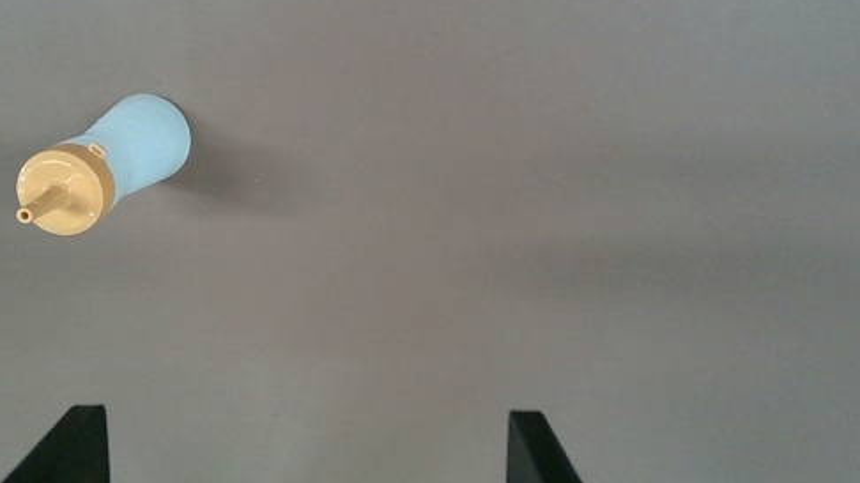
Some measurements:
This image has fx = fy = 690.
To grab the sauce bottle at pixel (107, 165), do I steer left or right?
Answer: Left
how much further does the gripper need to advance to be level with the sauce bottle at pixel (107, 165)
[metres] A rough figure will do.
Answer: 0.26 m
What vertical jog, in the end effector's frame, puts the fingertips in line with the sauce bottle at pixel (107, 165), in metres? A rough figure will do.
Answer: 0.04 m up
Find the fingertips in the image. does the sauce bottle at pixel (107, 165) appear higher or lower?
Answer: Higher
